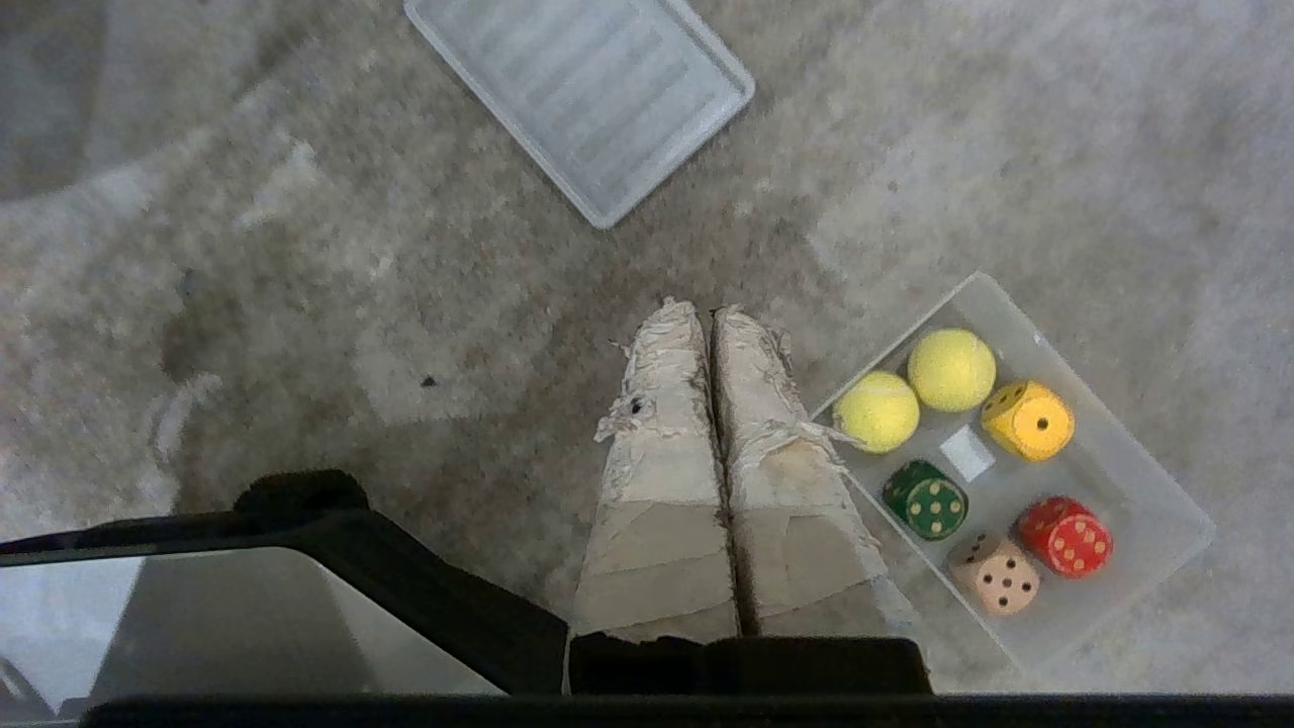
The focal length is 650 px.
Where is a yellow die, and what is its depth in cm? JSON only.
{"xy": [1026, 418], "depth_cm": 49.9}
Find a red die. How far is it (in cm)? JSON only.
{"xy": [1063, 532], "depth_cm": 50.3}
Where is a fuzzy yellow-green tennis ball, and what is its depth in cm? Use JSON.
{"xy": [877, 411], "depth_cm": 49.8}
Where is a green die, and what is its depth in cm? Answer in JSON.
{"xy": [923, 496], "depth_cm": 50.5}
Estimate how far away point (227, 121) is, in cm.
59.4
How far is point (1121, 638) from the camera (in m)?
0.552
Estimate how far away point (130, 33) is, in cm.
59.8
